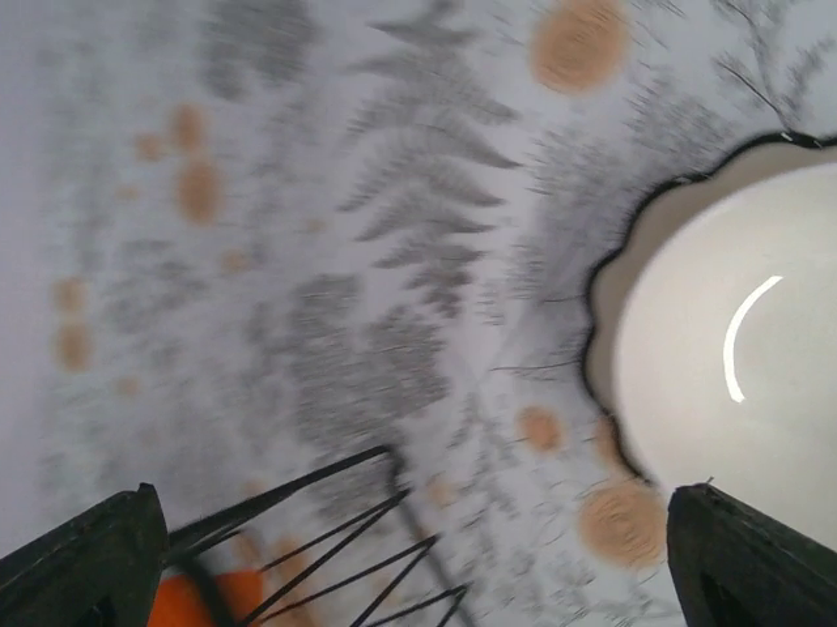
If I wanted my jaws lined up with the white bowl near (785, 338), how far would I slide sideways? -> right by 14.4 cm
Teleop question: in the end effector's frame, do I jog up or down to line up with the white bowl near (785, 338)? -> down
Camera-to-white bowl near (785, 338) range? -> about 21.5 cm
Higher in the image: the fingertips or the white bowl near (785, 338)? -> the white bowl near (785, 338)
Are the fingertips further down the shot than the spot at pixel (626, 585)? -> no
